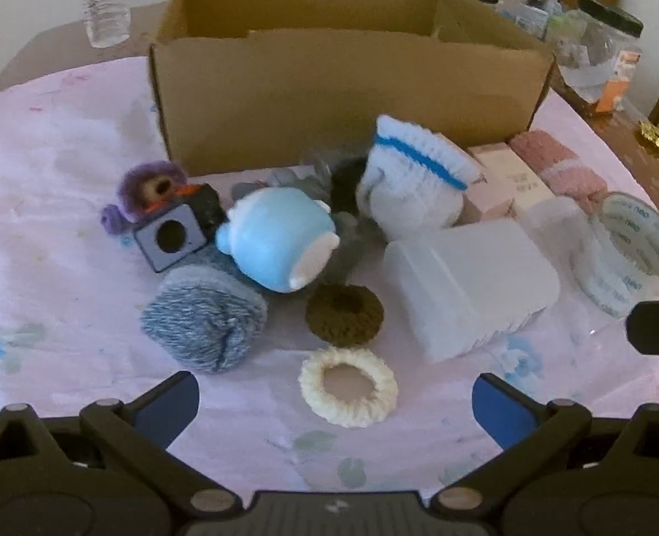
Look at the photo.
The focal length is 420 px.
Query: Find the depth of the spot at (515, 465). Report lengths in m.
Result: I'd say 0.066 meters.
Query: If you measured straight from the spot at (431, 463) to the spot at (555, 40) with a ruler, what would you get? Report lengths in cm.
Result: They're about 62.7 centimeters apart.
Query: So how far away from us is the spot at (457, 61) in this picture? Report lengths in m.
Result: Looks like 0.252 meters.
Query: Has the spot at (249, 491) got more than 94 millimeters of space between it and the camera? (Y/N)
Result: Y
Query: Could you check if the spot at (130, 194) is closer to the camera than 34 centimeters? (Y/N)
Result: Y
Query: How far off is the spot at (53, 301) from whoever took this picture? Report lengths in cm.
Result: 21.6 centimeters or so.
